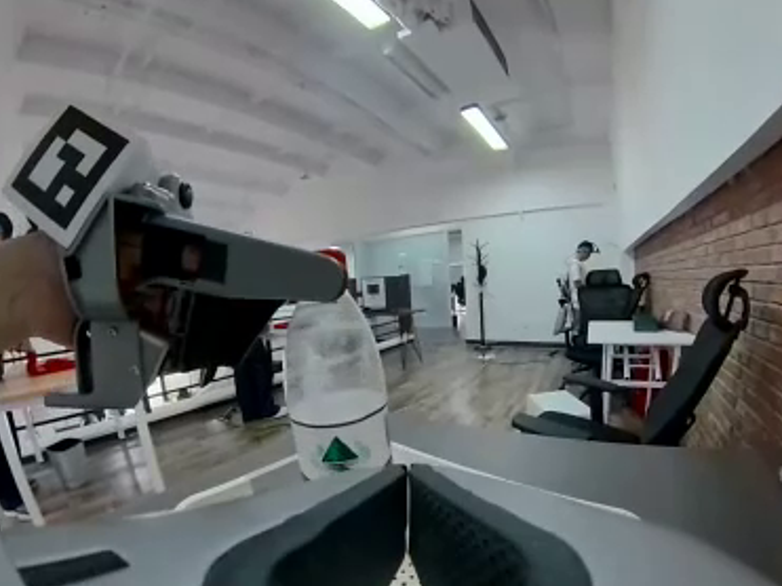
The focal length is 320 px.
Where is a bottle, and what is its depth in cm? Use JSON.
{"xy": [336, 386], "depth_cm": 18.1}
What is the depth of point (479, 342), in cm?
513.6
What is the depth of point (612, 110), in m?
2.997
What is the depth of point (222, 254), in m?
0.142
